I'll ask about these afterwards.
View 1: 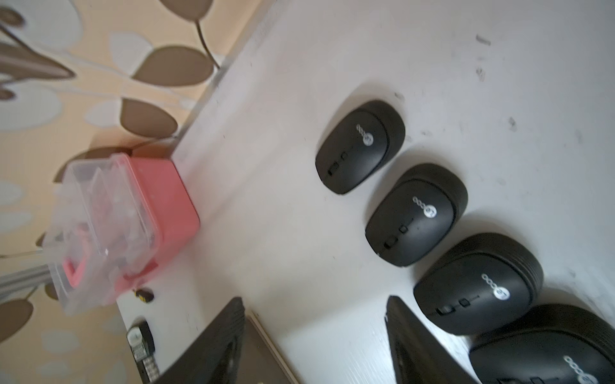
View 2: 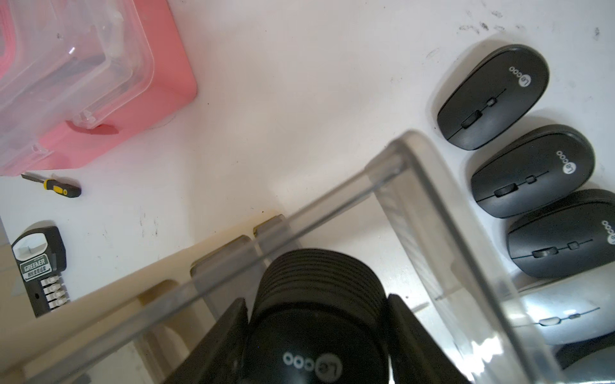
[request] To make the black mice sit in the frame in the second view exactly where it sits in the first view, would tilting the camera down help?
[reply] No
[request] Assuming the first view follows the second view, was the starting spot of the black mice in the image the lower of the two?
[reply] No
